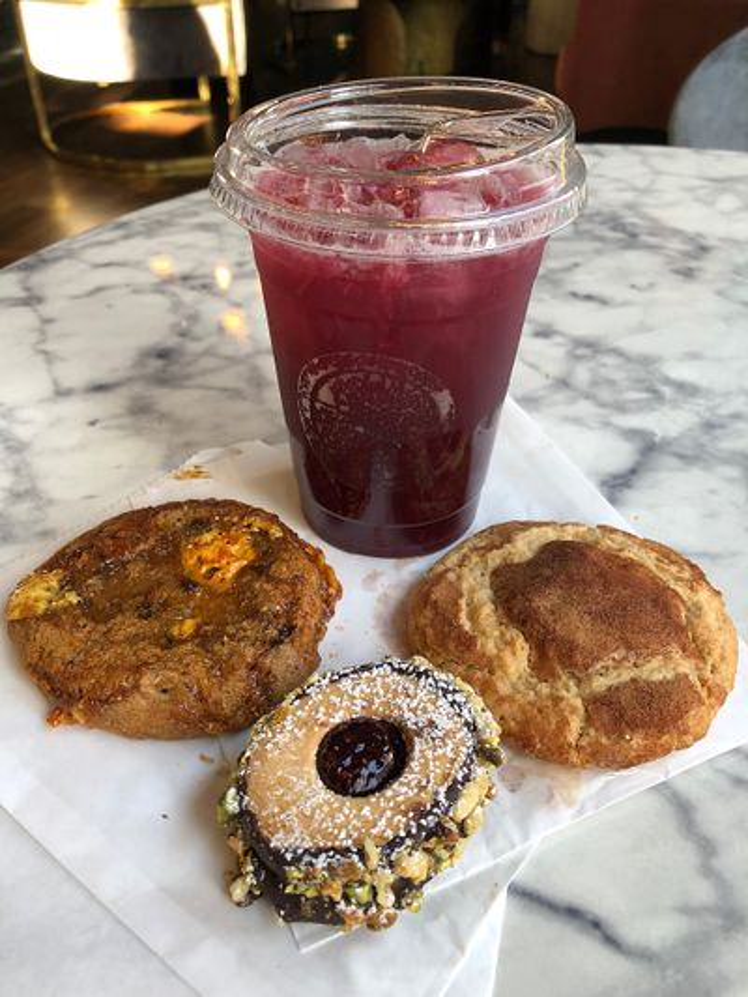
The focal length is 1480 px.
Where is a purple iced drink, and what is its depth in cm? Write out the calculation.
Pixel: (395, 324)
Endpoints: (388, 552), (402, 133)
Size in the image = √((402 - 388)² + (552 - 133)²) = 419 px
Real size ≈ 11.5 cm
Distance from the camera = focal length × real size / size in the image = 1480 × 11.5 / 419 = 40.6 cm
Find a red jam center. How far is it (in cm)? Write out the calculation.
Pixel: (361, 756)
Endpoints: (318, 771), (404, 739)
Size in the image = √((404 - 318)² + (771 - 739)²) = 92 px
Real size ≈ 2.2 cm
Distance from the camera = focal length × real size / size in the image = 1480 × 2.2 / 92 = 35.4 cm
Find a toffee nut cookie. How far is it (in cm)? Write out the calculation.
Pixel: (174, 620)
Endpoints: (17, 646), (339, 590)
Size in the image = √((339 - 17)² + (646 - 590)²) = 327 px
Real size ≈ 9.0 cm
Distance from the camera = focal length × real size / size in the image = 1480 × 9.0 / 327 = 40.7 cm
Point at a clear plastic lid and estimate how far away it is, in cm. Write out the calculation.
Pixel: (402, 167)
Endpoints: (215, 171), (582, 163)
Size in the image = √((582 - 215)² + (171 - 163)²) = 367 px
Real size ≈ 9.8 cm
Distance from the camera = focal length × real size / size in the image = 1480 × 9.8 / 367 = 39.5 cm
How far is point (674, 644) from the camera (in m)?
0.393
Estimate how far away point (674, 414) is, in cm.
53.0
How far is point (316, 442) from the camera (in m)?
0.441
